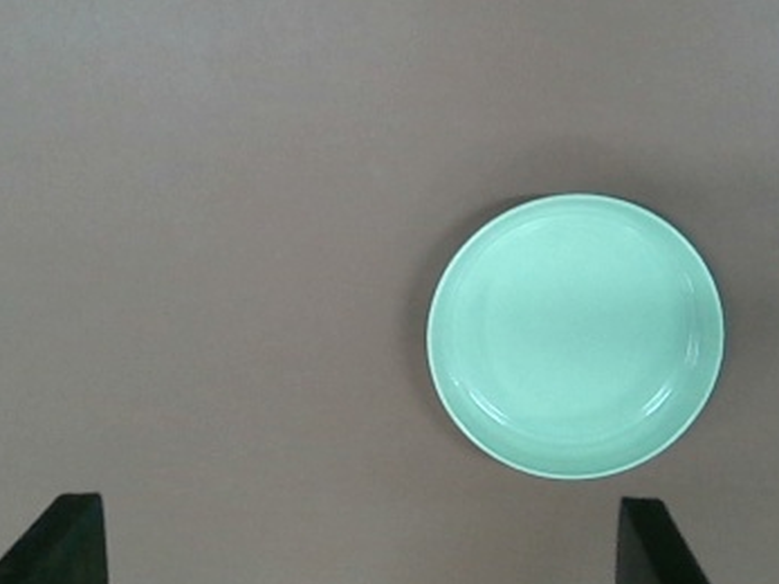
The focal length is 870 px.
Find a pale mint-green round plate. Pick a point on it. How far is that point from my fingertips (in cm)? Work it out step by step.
Where the fingertips would meet: pixel (361, 547), depth ≈ 16.4 cm
Pale mint-green round plate: pixel (575, 315), depth ≈ 60.9 cm
Forward = object depth - fingertip depth = 60.9 - 16.4 = 44.5 cm
Right of the fingertips ≈ 12.2 cm
Down from the fingertips ≈ 0.6 cm
Total distance = √(forward² + right² + down²) = √(44.5² + 12.2² + 0.6²) = 46.1 cm
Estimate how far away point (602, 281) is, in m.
0.605
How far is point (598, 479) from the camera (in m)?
0.632
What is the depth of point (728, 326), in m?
0.612
